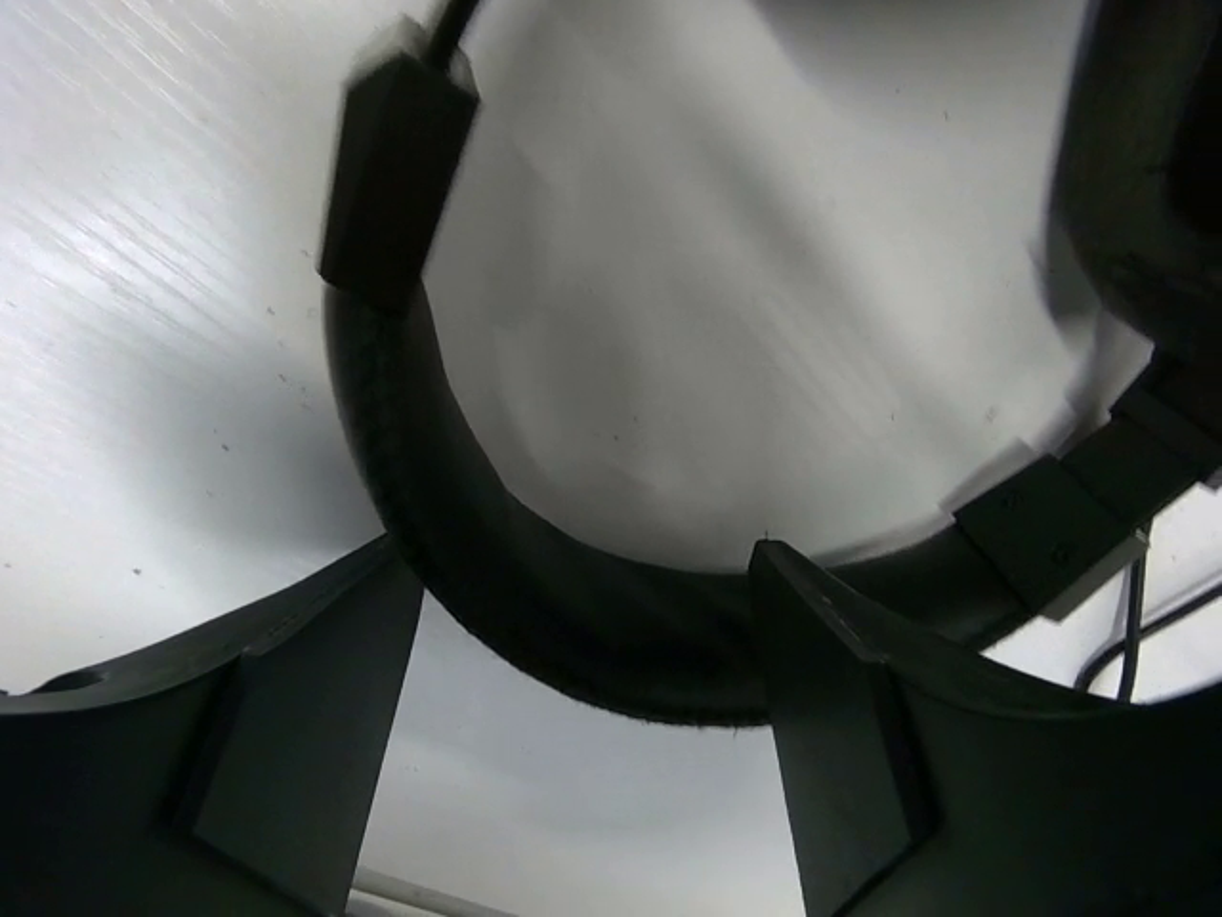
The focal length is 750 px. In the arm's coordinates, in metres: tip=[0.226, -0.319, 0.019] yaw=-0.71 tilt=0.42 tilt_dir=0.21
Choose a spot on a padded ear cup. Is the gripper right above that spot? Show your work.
Padded ear cup: at (1138, 201)
Going straight down, the gripper lands at: (580, 549)
Offset right in the picture ~ 0.093 m
Offset up in the picture ~ 0.065 m
Picture right, in the arm's axes = (cos(yaw), sin(yaw)) = (cos(-0.71), sin(-0.71)) = (0.758, -0.652)
Picture up, in the arm's axes = (-sin(yaw), cos(yaw)) = (0.652, 0.758)
Move = offset right * picture right + offset up * picture up = 0.093 * (0.758, -0.652) + 0.065 * (0.652, 0.758) = (0.113, -0.011) m
Goal = tip + move = (0.226, -0.319) + (0.113, -0.011) = (0.339, -0.330) m
Distance to move = sqrt(0.113**2 + (-0.011)**2) = 0.114 m
Lined up (within 0.02 m)? 0.114 >= 0.02, so no
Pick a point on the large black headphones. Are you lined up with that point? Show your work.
Large black headphones: at (646, 640)
Going straight down, the gripper lands at: (580, 549)
Offset right in the picture ~ 0.008 m
Offset up in the picture ~ -0.008 m
Picture right, in the arm's axes = (cos(yaw), sin(yaw)) = (cos(-0.71), sin(-0.71)) = (0.758, -0.652)
Picture up, in the arm's axes = (-sin(yaw), cos(yaw)) = (0.652, 0.758)
Move = offset right * picture right + offset up * picture up = 0.008 * (0.758, -0.652) + (-0.008) * (0.652, 0.758) = (0.001, -0.011) m
Goal = tip + move = (0.226, -0.319) + (0.001, -0.011) = (0.227, -0.330) m
Distance to move = sqrt(0.001**2 + (-0.011)**2) = 0.011 m
Lined up (within 0.02 m)? 0.011 < 0.02, so yes
